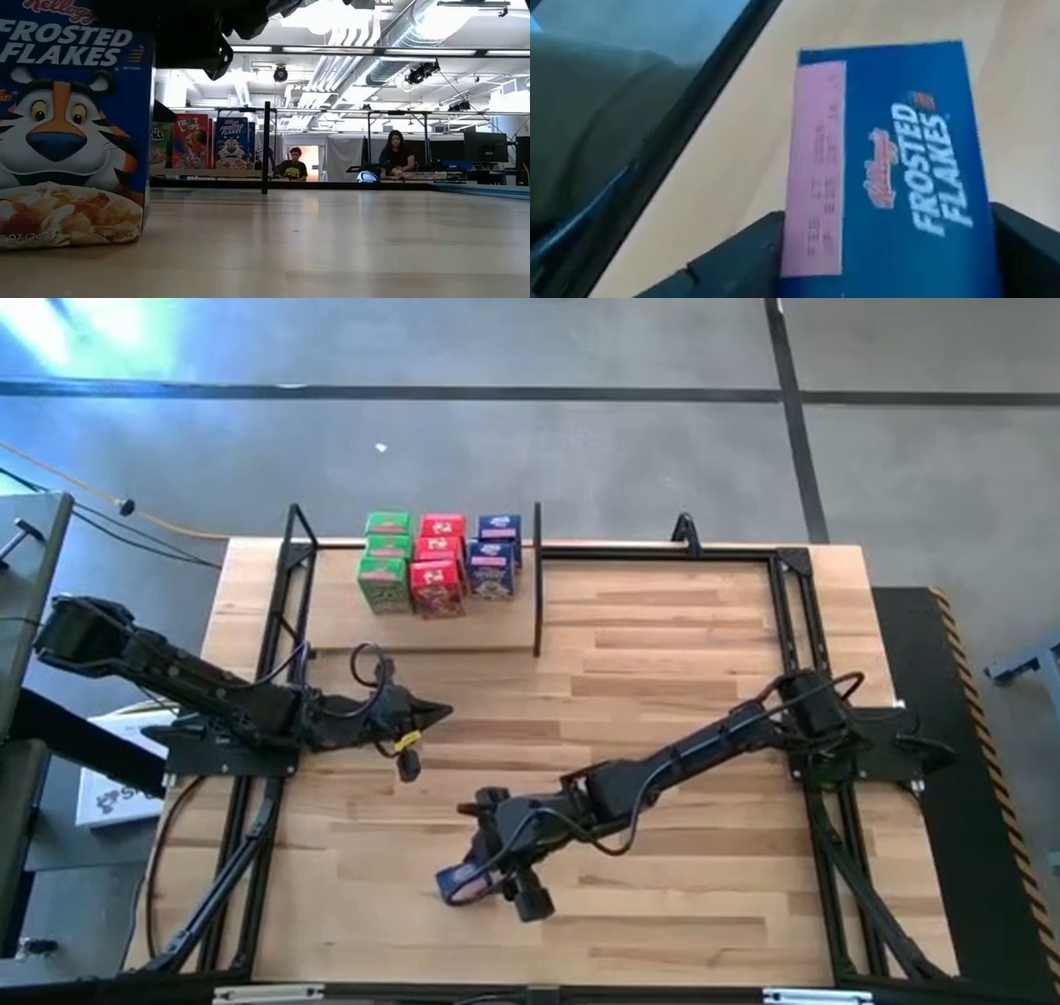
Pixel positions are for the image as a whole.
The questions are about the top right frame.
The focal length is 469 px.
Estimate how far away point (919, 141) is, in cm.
10.0
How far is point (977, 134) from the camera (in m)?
0.101
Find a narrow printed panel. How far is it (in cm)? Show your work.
Location: (817, 172)
Endpoints: (790, 169), (841, 170)
Apparent span = sqrt((841 - 790)**2 + (170 - 169)**2) = 51 px
Physical span ~ 1.1 cm
Depth = focal length * physical span / apparent span = 469 * 1.1 / 51 = 10.1 cm
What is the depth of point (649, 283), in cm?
21.9
